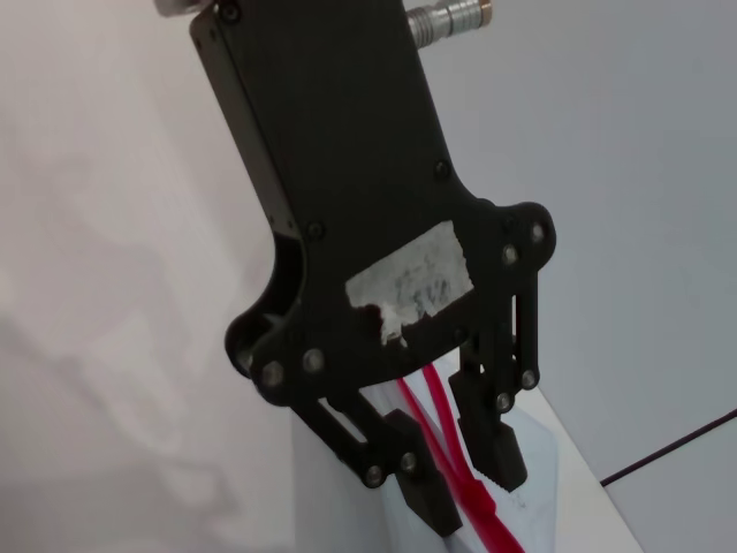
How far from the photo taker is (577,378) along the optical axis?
0.472 meters

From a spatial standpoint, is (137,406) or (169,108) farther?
(169,108)

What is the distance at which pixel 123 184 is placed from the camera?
38.7 centimetres

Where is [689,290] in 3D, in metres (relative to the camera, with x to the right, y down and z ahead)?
(0.185, 0.008, 0.415)

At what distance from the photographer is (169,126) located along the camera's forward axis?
0.429 meters

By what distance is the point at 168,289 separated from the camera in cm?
36.4

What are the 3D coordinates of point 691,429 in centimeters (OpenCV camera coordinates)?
(19.1, 9.2, 42.7)

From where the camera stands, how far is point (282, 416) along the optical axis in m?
0.358

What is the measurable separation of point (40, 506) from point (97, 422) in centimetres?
4.2

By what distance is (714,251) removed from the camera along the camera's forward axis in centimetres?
40.3

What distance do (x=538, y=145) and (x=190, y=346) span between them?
0.868 ft

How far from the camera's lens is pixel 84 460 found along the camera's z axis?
295mm

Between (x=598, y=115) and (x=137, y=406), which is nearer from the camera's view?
(x=137, y=406)

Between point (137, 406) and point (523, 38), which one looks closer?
point (137, 406)

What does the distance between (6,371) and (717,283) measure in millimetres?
370

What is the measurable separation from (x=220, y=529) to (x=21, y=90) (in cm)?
25.7

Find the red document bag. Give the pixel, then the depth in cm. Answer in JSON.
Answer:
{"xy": [542, 455], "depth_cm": 45.3}

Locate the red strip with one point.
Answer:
(461, 472)

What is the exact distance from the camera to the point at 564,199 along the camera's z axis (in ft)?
1.512
